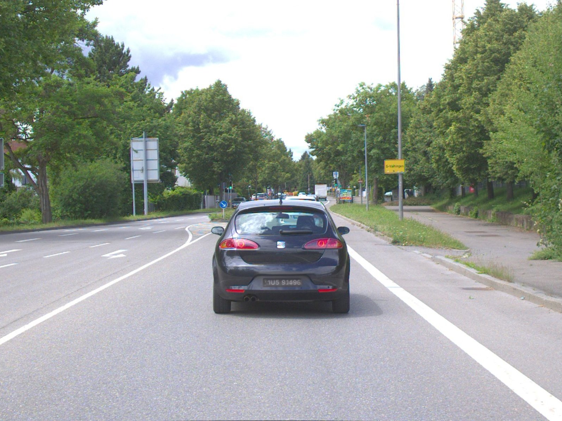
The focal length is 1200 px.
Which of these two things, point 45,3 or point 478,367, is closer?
point 478,367

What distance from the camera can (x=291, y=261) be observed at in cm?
1411

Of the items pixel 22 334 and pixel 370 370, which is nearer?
pixel 370 370

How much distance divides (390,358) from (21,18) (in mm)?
33136

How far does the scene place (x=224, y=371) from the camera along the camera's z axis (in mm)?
10530

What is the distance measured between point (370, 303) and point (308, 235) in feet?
8.88

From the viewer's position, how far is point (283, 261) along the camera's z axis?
14.0m

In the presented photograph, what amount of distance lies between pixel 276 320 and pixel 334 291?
121 centimetres

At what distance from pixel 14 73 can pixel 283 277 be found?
32.3 m

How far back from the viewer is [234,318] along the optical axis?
581 inches

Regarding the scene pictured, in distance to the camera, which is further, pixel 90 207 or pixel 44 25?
pixel 90 207

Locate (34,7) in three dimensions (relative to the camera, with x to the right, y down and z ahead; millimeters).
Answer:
(-8786, -7172, 42699)

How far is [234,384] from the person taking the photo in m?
9.83

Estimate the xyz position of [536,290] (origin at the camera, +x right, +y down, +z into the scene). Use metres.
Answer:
(3.83, 1.19, 18.05)

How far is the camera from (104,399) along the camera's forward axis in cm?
917

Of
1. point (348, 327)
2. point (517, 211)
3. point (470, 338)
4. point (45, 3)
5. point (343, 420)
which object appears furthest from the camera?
point (517, 211)

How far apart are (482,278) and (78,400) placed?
1401 centimetres

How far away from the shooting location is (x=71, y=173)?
227 ft

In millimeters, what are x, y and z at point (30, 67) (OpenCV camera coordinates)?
(-10419, -5939, 49947)

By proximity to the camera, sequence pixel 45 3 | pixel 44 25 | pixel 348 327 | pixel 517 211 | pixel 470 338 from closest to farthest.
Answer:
pixel 470 338
pixel 348 327
pixel 45 3
pixel 44 25
pixel 517 211

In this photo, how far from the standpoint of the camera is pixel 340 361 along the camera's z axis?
11.3m

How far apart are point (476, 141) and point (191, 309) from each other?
4832cm

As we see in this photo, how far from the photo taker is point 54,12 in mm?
49015
